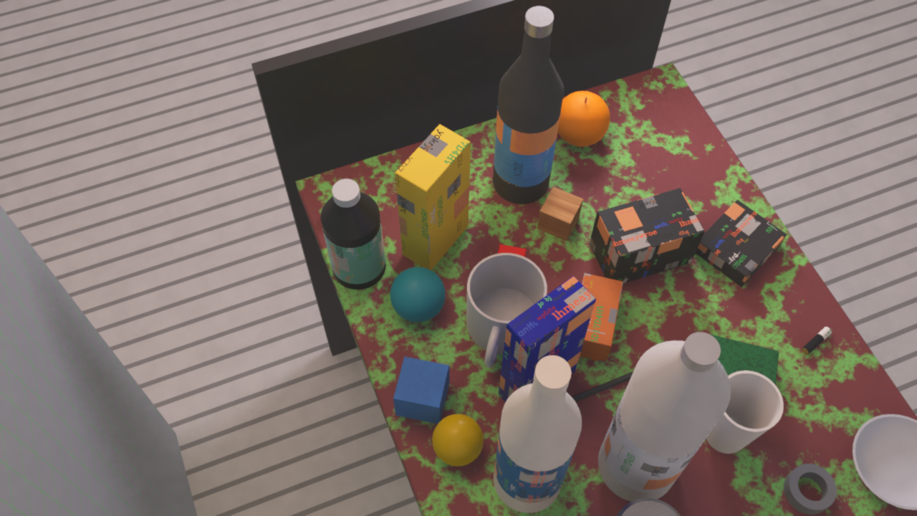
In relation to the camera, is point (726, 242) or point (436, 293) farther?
point (726, 242)

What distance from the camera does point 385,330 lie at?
1.11m

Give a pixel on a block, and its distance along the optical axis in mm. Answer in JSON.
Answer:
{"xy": [421, 390], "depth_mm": 1016}

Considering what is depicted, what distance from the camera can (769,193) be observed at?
203.0 cm

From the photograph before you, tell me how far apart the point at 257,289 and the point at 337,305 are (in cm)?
31.2

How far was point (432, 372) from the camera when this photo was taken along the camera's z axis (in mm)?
1027

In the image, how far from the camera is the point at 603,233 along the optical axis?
43.68 inches

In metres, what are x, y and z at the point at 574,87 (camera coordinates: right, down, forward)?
(0.177, -0.259, 1.386)

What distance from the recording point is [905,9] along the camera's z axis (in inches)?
91.31

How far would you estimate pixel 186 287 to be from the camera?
1900 millimetres

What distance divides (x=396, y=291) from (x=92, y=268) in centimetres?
109.8

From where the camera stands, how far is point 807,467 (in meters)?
1.01

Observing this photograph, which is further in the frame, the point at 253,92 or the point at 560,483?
the point at 253,92

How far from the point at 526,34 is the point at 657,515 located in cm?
51.5

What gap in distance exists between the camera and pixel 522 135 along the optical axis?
1.08 meters

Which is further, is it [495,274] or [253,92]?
[253,92]

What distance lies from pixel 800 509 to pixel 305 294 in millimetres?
1149

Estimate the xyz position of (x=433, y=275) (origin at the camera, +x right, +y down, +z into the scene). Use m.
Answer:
(-0.029, 0.021, 1.085)
